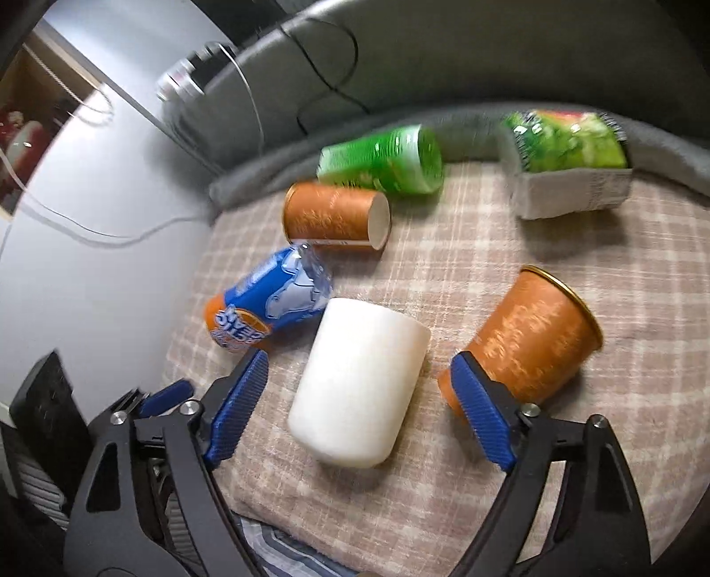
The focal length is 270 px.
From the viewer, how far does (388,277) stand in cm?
23.5

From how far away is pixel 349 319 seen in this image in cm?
15.1

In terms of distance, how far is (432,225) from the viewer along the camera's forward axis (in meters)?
0.235

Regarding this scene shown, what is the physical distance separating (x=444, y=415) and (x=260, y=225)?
332 millimetres

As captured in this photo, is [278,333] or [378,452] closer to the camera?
[378,452]

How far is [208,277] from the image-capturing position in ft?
1.277

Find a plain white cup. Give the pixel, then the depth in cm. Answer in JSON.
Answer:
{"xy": [360, 386], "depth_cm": 13.8}

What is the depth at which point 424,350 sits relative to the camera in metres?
0.161

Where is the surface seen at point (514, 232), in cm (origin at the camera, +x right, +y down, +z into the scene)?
(12.8, -4.0, 19.4)

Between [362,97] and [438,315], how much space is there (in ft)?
0.791

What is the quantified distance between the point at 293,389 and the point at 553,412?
21.1cm

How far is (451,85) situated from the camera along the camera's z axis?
0.207m

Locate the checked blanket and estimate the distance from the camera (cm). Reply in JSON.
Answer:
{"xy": [488, 266], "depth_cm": 19.5}

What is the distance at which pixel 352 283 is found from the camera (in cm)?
25.1

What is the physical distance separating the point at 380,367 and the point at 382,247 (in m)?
0.134

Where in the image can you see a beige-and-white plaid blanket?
(510, 275)

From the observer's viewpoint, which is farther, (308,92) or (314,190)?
(308,92)

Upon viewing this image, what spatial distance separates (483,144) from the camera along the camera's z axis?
0.217m

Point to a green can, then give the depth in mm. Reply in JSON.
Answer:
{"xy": [386, 160], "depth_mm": 218}

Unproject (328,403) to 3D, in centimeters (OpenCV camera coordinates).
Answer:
(-1.5, 6.5, 13.6)

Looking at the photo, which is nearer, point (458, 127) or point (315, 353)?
point (315, 353)

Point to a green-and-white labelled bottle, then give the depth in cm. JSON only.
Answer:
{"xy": [568, 164], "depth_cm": 12.1}

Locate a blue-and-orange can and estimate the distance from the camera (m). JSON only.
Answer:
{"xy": [266, 306], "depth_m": 0.217}
